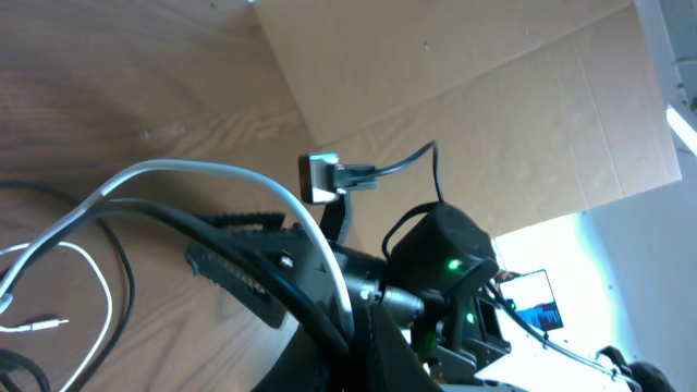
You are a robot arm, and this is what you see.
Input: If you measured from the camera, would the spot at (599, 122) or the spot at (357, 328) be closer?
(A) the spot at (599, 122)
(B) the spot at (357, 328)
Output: (B) the spot at (357, 328)
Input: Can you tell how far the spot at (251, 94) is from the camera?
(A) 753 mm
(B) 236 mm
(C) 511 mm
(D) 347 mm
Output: (A) 753 mm
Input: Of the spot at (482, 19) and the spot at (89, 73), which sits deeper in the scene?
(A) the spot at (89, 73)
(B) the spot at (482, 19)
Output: (B) the spot at (482, 19)
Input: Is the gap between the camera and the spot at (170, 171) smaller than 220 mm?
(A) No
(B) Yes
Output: (A) No
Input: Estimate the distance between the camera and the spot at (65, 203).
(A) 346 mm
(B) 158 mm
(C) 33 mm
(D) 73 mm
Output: (A) 346 mm
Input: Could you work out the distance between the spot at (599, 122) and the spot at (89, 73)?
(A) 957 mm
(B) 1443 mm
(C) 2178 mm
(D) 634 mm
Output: (A) 957 mm
